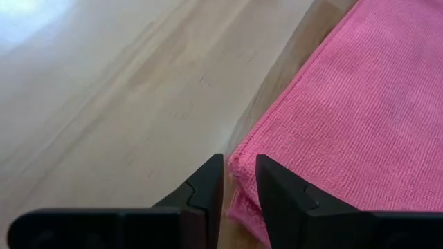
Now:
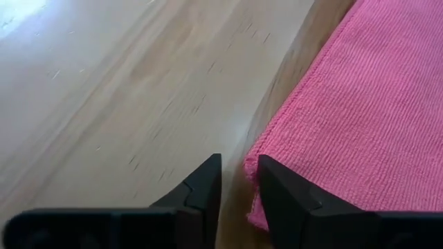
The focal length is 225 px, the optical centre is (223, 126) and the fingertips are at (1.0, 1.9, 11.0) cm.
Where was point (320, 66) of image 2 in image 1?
[299, 82]
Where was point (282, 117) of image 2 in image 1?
[263, 126]
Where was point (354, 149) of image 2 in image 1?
[324, 158]
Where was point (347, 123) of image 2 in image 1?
[319, 134]
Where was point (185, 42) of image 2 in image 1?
[180, 56]
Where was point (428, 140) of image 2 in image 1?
[390, 152]
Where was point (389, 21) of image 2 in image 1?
[361, 47]
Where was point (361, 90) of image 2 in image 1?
[333, 106]
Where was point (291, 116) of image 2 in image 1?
[270, 125]
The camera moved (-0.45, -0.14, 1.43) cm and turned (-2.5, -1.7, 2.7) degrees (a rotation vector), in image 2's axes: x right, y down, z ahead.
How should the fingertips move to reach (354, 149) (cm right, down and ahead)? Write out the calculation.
In image 1: (324, 158)
Lens distortion: small
With the camera's turn undone = (324, 158) rotated by (2.5, 1.7, -2.7) degrees = (333, 143)
Shift in x = 333 - 354 = -21 px
Pixels from centre = 333 - 223 = 110 px
Depth = (focal length × move right - pixels from centre × move ahead) / shift = (225 × (-0.45) - 110 × 1.43) / (-21) = (-101.25 - 157.3) / (-21) = -258.55 / (-21) = 12.3 cm
Right of the camera = (x - centre x) × depth / focal length = (354 - 223) × 12.3 / 225 = 7.2 cm
Down from the camera = (y - centre y) × depth / focal length = (149 - 126) × 12.3 / 225 = 1.3 cm
From the fingertips = (right, down, depth) - fingertips = (7.2, 1.3, 12.3) - (1.0, 1.9, 11.0) = (6.2, -0.6, 1.3) cm
Is that point where the fingertips would close? no
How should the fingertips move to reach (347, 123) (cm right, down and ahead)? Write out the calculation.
In image 1: (319, 134)
Lens distortion: small
With the camera's turn undone = (319, 134) rotated by (2.5, 1.7, -2.7) degrees = (327, 119)
Shift in x = 327 - 347 = -20 px
Pixels from centre = 327 - 223 = 104 px
Depth = (focal length × move right - pixels from centre × move ahead) / shift = (225 × (-0.45) - 104 × 1.43) / (-20) = (-101.25 - 148.72) / (-20) = -249.97 / (-20) = 12.5 cm
Right of the camera = (x - centre x) × depth / focal length = (347 - 223) × 12.5 / 225 = 6.9 cm
Down from the camera = (y - centre y) × depth / focal length = (123 - 126) × 12.5 / 225 = -0.2 cm
From the fingertips = (right, down, depth) - fingertips = (6.9, -0.2, 12.5) - (1.0, 1.9, 11.0) = (5.9, -2.1, 1.5) cm
Is that point where the fingertips would close? no
